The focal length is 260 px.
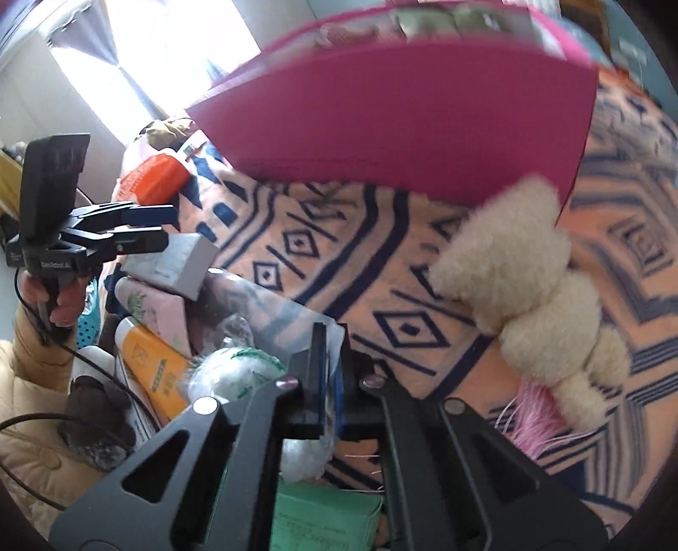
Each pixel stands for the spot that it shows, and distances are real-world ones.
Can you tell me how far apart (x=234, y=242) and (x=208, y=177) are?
0.515 ft

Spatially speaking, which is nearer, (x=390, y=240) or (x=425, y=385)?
(x=425, y=385)

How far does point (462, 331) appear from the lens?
0.120 metres

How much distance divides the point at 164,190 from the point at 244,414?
1.196ft

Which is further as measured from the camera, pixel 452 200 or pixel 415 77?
pixel 452 200

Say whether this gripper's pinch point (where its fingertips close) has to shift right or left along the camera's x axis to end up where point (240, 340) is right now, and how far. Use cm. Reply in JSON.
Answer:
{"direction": "left", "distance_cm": 5.8}

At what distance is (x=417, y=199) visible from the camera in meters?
0.155

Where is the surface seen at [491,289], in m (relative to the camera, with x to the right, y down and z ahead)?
(0.064, 0.009, 0.088)

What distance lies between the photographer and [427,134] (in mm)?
112

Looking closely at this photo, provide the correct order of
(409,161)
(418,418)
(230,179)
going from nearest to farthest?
(418,418) < (409,161) < (230,179)

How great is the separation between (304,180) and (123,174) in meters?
0.322

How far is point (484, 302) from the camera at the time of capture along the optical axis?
0.309 ft

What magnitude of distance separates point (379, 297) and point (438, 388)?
0.062 meters

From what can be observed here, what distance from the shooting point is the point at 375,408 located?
72mm

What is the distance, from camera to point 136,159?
0.306m

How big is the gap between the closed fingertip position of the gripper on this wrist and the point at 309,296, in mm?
43

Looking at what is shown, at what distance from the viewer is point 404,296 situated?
0.468 feet

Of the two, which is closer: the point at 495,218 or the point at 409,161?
the point at 495,218

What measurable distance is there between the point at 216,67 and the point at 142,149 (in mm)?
2524

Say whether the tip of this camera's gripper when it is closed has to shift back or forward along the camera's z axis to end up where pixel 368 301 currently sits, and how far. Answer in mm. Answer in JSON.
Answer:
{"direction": "forward", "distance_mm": 21}

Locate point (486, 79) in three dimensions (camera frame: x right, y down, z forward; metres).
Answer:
(0.062, -0.073, 0.068)

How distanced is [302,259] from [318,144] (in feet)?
0.265

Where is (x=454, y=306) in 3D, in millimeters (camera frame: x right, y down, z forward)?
(68, 21, 129)

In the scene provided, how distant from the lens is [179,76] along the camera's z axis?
1.673 meters

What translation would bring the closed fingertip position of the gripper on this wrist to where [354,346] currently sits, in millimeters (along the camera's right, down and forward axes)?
(14, 7, 10)

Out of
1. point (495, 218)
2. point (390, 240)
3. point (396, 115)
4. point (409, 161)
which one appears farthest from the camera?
point (390, 240)

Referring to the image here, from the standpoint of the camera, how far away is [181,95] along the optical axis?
1808 mm
